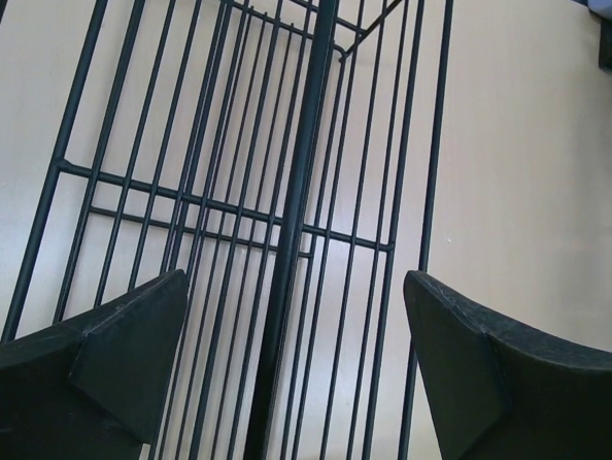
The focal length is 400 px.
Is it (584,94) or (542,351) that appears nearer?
(542,351)

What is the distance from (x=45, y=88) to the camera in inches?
12.07

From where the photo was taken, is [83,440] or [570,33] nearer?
[83,440]

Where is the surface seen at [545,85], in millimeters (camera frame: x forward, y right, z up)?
(558, 336, 203)

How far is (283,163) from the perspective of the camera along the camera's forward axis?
0.377 metres

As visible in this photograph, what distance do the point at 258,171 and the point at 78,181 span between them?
0.144m

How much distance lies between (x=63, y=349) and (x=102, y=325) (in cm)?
1.5

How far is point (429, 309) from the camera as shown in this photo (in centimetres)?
12.0

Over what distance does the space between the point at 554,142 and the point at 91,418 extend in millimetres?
631

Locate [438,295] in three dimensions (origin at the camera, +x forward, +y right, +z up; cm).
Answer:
(11.4, 3.8, -1.9)

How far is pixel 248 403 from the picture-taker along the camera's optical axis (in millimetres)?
342

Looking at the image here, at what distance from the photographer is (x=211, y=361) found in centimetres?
32.6

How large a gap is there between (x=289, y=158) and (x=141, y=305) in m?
0.288

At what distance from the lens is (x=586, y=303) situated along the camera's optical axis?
0.545 m

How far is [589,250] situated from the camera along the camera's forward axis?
0.560 meters

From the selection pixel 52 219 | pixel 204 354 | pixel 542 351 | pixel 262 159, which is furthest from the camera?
pixel 262 159

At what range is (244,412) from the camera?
339 mm

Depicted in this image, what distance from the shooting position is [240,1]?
1.246 ft

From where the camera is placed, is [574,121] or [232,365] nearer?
[232,365]

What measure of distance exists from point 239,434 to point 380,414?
0.143 m

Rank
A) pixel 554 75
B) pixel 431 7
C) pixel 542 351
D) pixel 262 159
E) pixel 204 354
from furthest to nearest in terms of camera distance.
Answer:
pixel 554 75 > pixel 431 7 > pixel 262 159 > pixel 204 354 > pixel 542 351

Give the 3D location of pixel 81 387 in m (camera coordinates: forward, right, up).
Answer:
(0.082, -0.046, -0.032)

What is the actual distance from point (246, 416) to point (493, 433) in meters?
0.299
